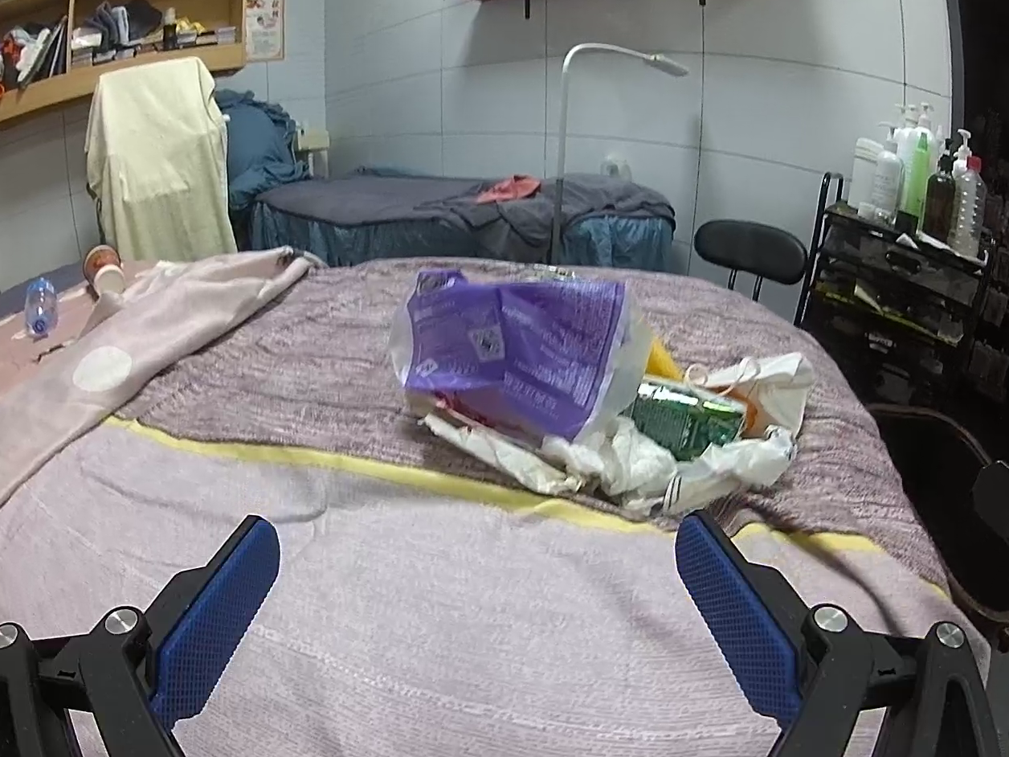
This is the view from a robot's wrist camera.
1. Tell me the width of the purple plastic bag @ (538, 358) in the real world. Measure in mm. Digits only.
83
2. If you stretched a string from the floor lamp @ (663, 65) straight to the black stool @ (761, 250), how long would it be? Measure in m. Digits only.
0.526
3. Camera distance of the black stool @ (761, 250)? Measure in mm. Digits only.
1017
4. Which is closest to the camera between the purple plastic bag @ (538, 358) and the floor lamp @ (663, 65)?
purple plastic bag
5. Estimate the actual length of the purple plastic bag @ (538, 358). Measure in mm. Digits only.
157
